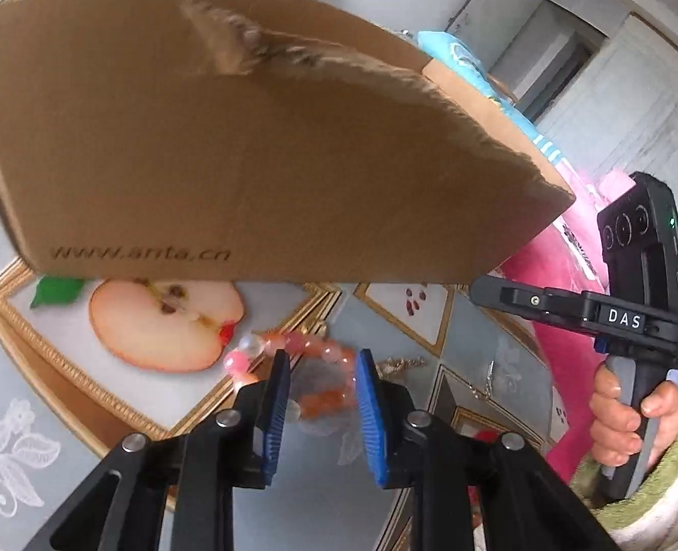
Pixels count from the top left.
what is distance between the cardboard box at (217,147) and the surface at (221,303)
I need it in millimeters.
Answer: 85 millimeters.
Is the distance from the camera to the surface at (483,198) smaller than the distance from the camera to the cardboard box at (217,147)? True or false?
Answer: False.
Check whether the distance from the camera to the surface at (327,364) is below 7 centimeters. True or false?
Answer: False.
